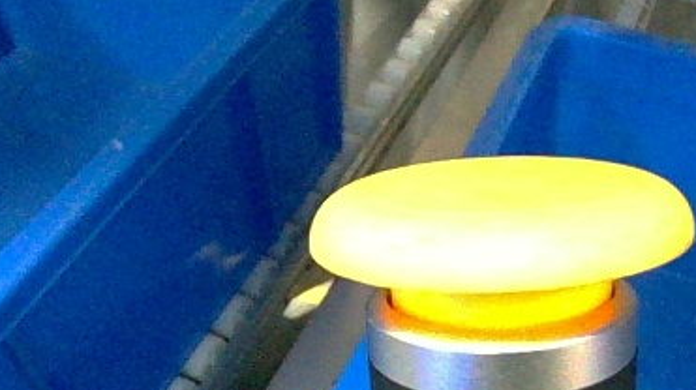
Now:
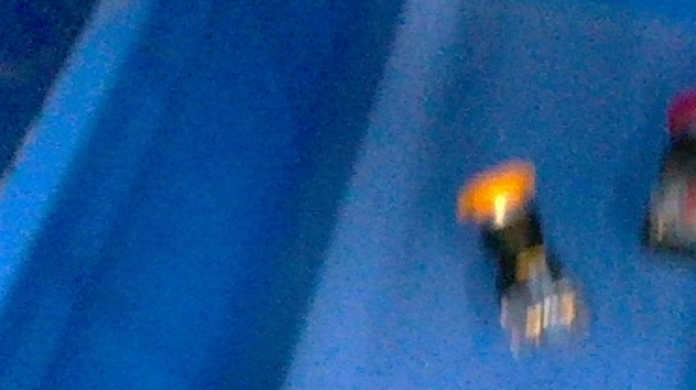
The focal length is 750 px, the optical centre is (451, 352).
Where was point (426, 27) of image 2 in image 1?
hidden
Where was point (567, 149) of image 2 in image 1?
[681, 386]
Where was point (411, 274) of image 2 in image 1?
out of view
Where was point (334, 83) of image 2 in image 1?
hidden
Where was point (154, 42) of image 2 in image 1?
hidden
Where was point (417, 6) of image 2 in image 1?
hidden
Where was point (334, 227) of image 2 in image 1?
out of view
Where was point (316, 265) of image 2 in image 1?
out of view
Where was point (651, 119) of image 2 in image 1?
out of view
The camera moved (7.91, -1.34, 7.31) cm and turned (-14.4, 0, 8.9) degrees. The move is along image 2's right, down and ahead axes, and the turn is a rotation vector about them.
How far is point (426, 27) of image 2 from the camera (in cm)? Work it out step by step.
Match in image 1: hidden, so can't triangulate
Depth by eye ≈ 43.0 cm
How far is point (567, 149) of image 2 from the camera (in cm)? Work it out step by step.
Match in image 1: (681, 386)
Lens distortion: small
With the camera's turn undone = (681, 386) rotated by (14.4, 0, -8.9) degrees = (675, 159)
Parallax in x = 675 - 567 = 108 px
Pixels from centre = 675 - 451 = 224 px
Depth = (focal length * move right - pixels from centre * move ahead) / parallax = (750 * 7.91 - 224 * 7.31) / 108 = (5932.5 - 1637.44) / 108 = 4295.06 / 108 = 39.8 cm
